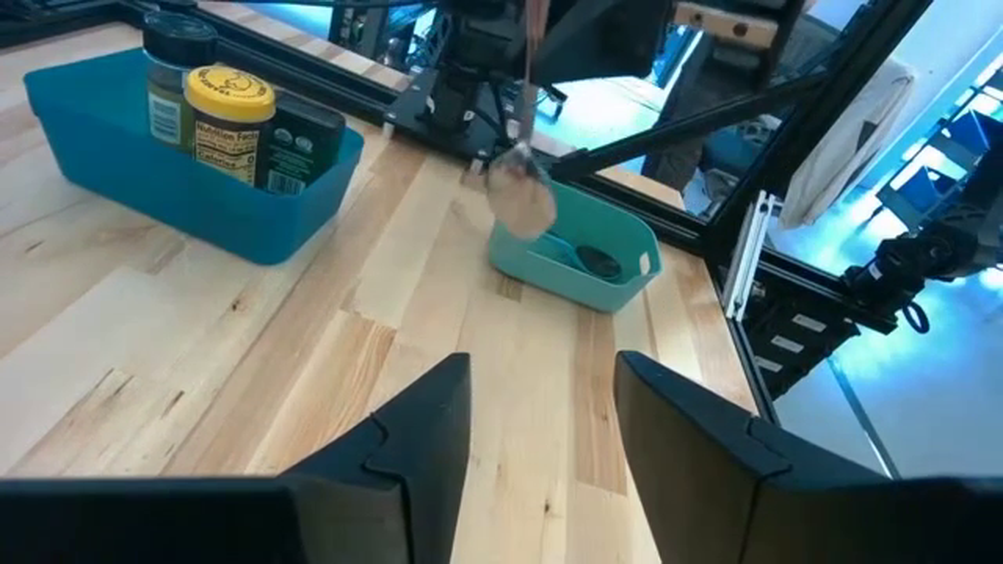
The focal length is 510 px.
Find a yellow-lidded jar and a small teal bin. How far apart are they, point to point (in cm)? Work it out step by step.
Yellow-lidded jar: pixel (231, 99), depth ≈ 30.0 cm
Small teal bin: pixel (88, 93), depth ≈ 35.2 cm
Gap in the image plane ≈ 13.1 cm
Depth gap = 35.2 − 30.0 = 5.2 cm
Total distance = √(gap in the image plane² + depth gap²) = √(13.1² + 5.2²) = 14.1 cm
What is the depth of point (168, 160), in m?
0.315
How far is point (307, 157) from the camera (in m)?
0.386
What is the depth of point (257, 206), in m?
0.323
